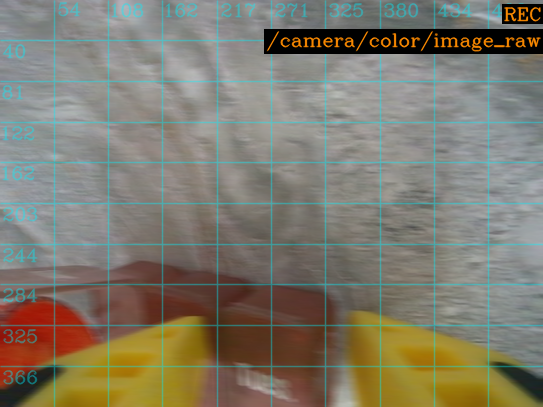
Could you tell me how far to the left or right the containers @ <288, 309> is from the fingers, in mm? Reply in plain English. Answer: I need to move sideways to line up with the containers @ <288, 309>, and the move is 3 millimetres to the right.
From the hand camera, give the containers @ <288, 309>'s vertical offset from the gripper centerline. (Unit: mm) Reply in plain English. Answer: To bring the jaws onto the containers @ <288, 309> vertically in the wrist view, the gripper should travel 9 millimetres up.
